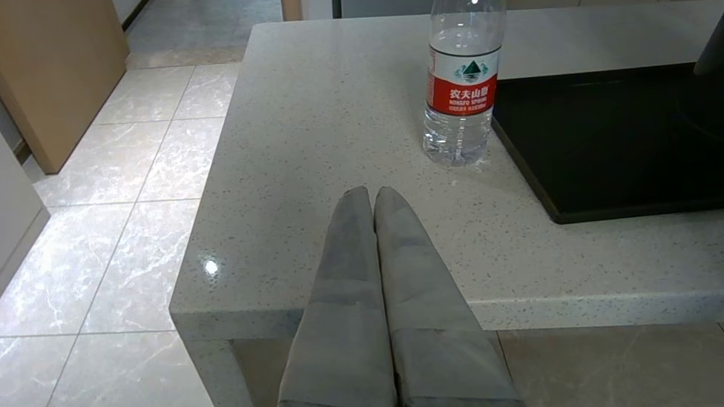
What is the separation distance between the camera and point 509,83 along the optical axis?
635 mm

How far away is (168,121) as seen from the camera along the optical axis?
2.481m

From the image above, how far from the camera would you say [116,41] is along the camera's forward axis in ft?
9.582

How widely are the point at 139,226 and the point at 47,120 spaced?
0.737 m

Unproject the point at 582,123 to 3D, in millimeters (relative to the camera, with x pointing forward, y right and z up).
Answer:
(569, 249, 90)

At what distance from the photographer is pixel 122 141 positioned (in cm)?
232.2

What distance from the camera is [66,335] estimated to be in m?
1.407

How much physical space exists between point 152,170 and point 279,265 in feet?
6.340

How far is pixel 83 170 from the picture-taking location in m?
2.120

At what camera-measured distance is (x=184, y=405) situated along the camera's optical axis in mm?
1234

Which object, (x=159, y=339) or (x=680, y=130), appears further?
(x=159, y=339)

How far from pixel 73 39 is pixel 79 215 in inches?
41.27

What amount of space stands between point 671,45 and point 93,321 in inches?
62.93

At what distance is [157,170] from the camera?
6.904 feet

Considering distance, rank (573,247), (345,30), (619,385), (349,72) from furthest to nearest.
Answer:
(619,385) → (345,30) → (349,72) → (573,247)

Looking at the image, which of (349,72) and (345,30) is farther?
(345,30)

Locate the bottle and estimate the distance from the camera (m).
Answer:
(464, 75), 0.445 m

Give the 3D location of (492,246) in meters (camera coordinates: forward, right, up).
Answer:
(0.426, 0.113, -0.038)
